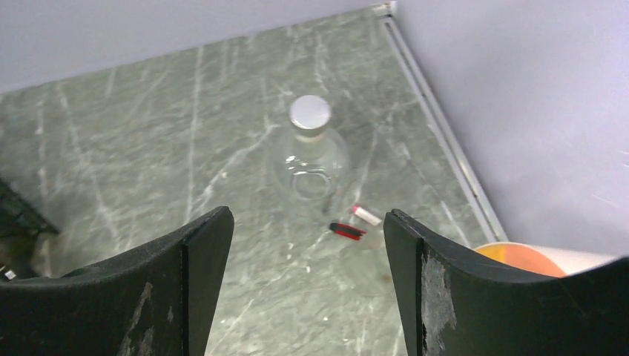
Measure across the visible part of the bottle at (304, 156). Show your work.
Physical size ≈ 8.6 cm
Endpoints: (272, 150), (350, 166)
Size in the image = √((350 - 272)² + (166 - 150)²) = 80 px
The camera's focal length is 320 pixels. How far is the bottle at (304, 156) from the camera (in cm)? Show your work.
Distance = focal length · physical size / size in the image = 320 · 8.6 / 80 = 34.4 cm
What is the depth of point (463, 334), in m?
0.069
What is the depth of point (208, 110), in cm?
52.6
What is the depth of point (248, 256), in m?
0.448
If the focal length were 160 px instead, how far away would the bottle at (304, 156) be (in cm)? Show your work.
Distance = focal length · physical size / size in the image = 160 · 8.6 / 80 = 17.2 cm
